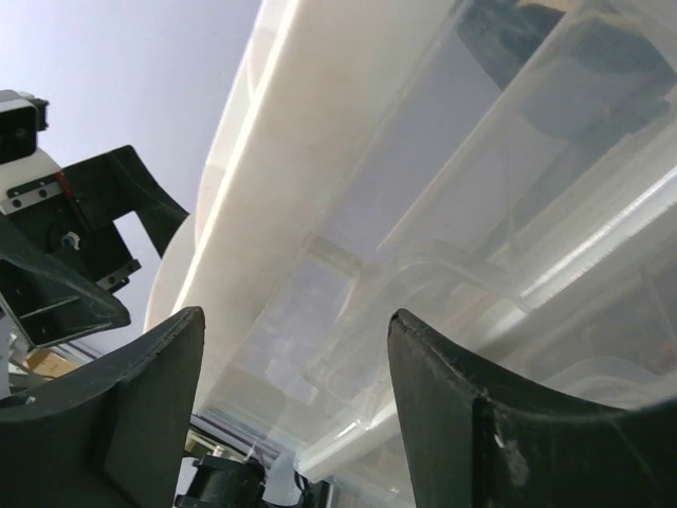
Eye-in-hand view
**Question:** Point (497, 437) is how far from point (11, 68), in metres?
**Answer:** 0.787

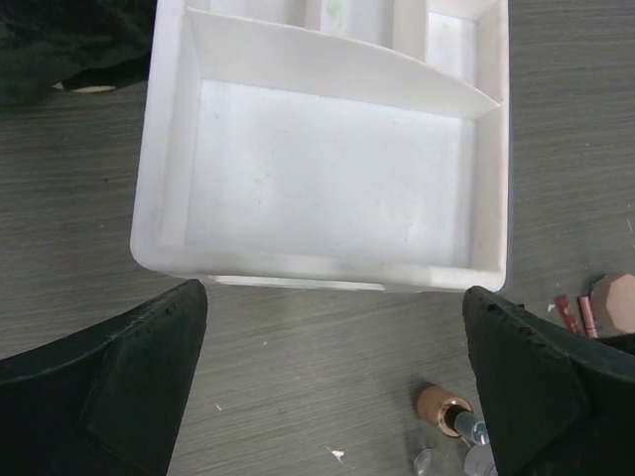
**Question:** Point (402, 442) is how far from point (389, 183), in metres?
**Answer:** 0.305

